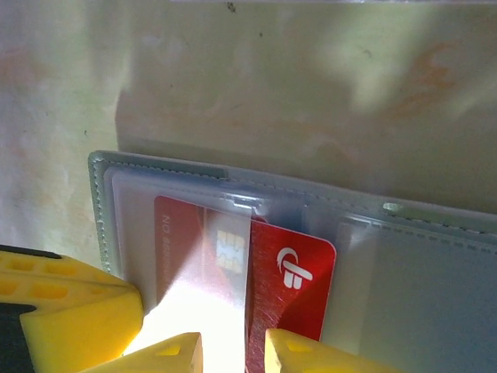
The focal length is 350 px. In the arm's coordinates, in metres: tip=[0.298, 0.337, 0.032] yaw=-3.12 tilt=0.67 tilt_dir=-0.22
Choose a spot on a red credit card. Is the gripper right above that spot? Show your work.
Red credit card: at (296, 265)
Spot straight below the gripper: (248, 334)
Error right in the image ≈ 0.014 m
Error up in the image ≈ 0.025 m
Image right, in the arm's axes = (cos(yaw), sin(yaw)) = (cos(-3.12), sin(-3.12)) = (-1.000, -0.022)
Image up, in the arm's axes = (-sin(yaw), cos(yaw)) = (0.022, -1.000)
Move = error right · image right + error up · image up = 0.014 · (-1.000, -0.022) + 0.025 · (0.022, -1.000) = (-0.013, -0.025) m
Target = tip + move = (0.298, 0.337) + (-0.013, -0.025) = (0.285, 0.312) m
Distance to move = √((-0.013)² + (-0.025)²) = 0.028 m
Lined up (within 0.02 m)? 0.028 ≥ 0.02, so no
